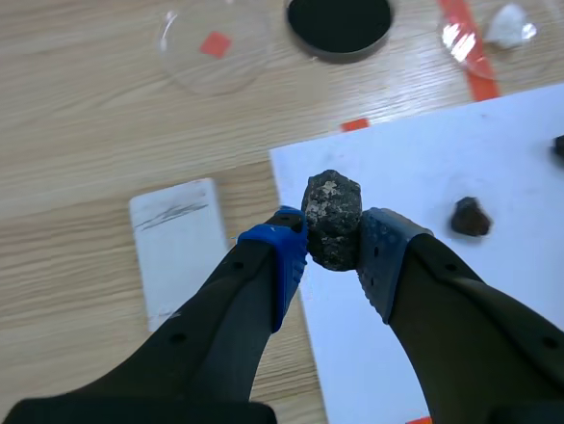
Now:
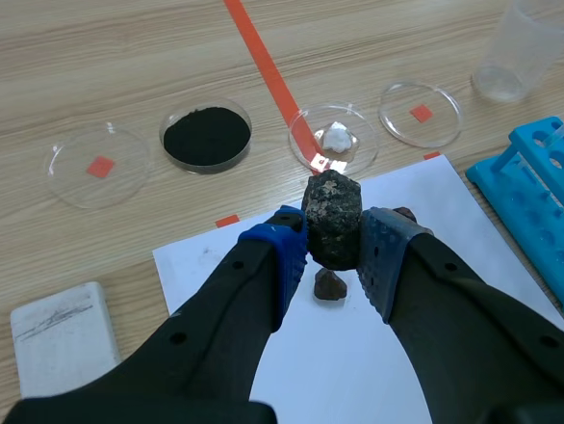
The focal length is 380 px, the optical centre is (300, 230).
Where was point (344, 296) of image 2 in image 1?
[484, 233]
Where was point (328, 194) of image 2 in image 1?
moved
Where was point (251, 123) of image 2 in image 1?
[394, 1]
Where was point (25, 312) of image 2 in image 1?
[143, 202]
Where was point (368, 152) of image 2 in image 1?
[545, 51]
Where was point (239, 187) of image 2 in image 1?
[372, 84]
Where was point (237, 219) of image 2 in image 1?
[366, 124]
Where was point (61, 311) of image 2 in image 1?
[176, 206]
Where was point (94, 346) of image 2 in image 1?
[209, 247]
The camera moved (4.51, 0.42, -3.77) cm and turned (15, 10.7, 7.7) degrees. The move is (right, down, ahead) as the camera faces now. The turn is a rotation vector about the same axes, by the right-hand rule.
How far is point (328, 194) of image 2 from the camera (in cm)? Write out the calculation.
Same point in image 1: it moved, so can't triangulate
Estimated depth ≈ 14.0 cm
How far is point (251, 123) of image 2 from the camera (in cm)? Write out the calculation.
Same point in image 1: (394, 1)
Lens distortion: small
Without the rotation = (394, 1) rotated by (-15, -10.7, -7.7) degrees = (294, 119)
Disparity in x = 294 - 251 = 43 px
Pixels from centre = 294 - 300 = -6 px
Depth = (focal length · move right - pixels from centre · move ahead) / disparity = (380 · 4.51 - (-6) · (-3.77)) / 43 = (1713.8 - 22.62) / 43 = 1691.18 / 43 = 39.3 cm
